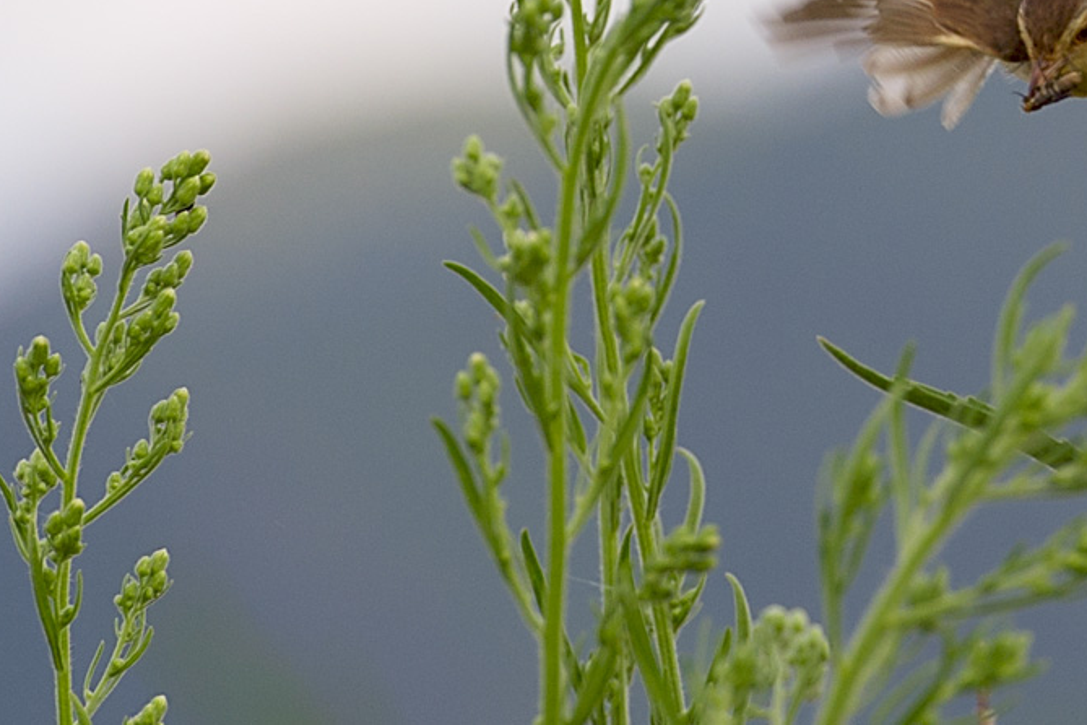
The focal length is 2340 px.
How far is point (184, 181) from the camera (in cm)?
37.9
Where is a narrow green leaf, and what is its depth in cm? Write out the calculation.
Location: (670, 413)
Endpoints: (647, 520), (697, 299)
Size in pixels = √((697 − 647)² + (520 − 299)²) = 227 px
True size ≈ 3.5 cm
Depth = focal length × true size / size in pixels = 2340 × 3.5 / 227 = 36.1 cm
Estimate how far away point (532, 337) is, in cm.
28.5
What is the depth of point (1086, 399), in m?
0.256
